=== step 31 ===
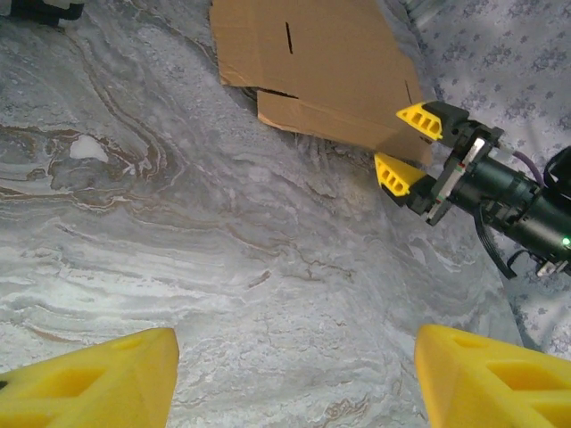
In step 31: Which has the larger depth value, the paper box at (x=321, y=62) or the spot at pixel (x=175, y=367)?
paper box at (x=321, y=62)
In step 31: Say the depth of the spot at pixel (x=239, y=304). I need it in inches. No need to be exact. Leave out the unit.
10
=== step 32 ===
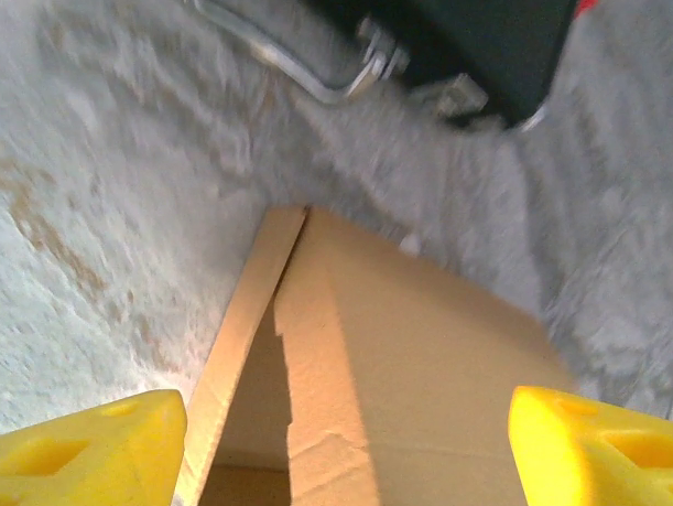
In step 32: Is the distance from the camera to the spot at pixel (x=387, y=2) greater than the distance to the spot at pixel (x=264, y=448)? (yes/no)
no
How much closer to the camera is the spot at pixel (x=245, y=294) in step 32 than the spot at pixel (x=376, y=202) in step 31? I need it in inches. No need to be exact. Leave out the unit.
8
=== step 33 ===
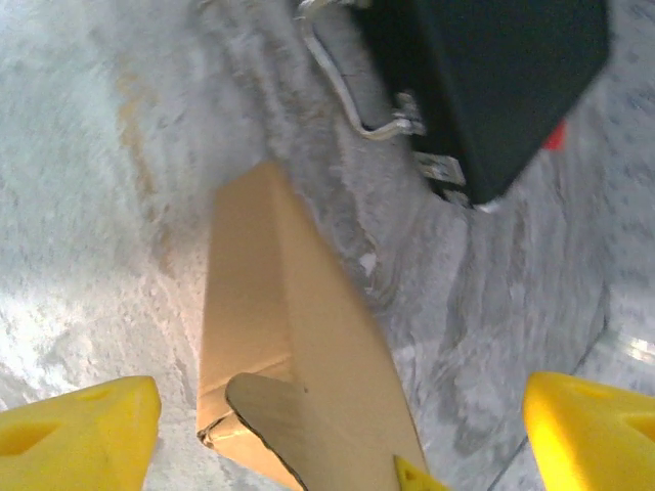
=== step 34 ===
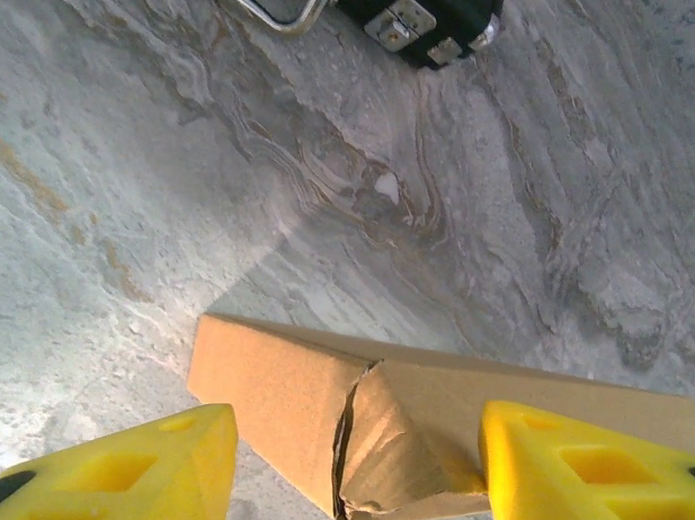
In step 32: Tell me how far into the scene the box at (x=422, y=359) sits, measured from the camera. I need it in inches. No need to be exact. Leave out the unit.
7
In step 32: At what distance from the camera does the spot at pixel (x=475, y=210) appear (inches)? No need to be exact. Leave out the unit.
13
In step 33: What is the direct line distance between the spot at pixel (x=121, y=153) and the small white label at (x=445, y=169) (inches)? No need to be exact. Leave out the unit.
9
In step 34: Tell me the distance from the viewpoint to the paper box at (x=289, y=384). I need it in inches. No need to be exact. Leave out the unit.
6
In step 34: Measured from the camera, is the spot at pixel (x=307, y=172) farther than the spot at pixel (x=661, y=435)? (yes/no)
yes
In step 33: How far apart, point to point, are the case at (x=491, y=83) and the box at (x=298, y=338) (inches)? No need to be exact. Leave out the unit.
9
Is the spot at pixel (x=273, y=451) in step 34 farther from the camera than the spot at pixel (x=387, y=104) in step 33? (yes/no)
no
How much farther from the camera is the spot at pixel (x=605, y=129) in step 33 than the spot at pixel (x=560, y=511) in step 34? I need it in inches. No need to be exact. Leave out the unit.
19
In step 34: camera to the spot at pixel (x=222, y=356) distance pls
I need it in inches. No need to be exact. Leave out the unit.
7
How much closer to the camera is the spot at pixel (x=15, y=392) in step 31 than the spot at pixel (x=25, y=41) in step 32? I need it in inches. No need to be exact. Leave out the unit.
4
